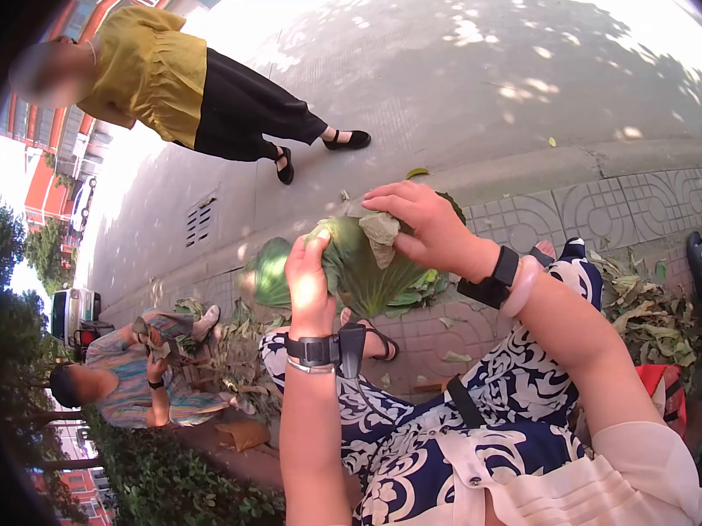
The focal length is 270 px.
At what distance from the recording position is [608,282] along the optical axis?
18.73 inches

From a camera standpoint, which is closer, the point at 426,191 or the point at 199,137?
the point at 426,191

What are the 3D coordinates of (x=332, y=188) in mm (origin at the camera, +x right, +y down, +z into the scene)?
(-89, -334, 1188)

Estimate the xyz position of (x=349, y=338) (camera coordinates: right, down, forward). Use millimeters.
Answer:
(-3, 94, 326)

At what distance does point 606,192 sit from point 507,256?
764 mm

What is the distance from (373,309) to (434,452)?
0.291 m

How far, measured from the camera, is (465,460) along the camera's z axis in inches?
7.84

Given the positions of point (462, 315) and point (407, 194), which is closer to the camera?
point (407, 194)

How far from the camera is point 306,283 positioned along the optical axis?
0.319m

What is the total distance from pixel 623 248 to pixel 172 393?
1790mm

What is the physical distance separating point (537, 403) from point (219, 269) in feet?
4.995

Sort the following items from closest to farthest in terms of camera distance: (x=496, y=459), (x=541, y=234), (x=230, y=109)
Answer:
(x=496, y=459) → (x=541, y=234) → (x=230, y=109)

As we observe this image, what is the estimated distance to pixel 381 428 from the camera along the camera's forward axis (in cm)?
42.1

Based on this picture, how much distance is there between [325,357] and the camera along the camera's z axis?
1.041ft

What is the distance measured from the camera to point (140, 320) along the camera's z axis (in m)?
0.721

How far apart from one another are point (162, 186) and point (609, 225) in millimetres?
3287

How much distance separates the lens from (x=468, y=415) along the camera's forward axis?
365 mm

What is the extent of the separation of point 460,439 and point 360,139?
1.148 m

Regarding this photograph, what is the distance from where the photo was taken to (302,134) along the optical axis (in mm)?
1069

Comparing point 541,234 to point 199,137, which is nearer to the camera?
point 541,234

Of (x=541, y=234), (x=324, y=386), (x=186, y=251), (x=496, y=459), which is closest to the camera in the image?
(x=496, y=459)

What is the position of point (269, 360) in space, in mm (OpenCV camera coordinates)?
(-158, 183, 474)

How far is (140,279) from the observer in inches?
85.49
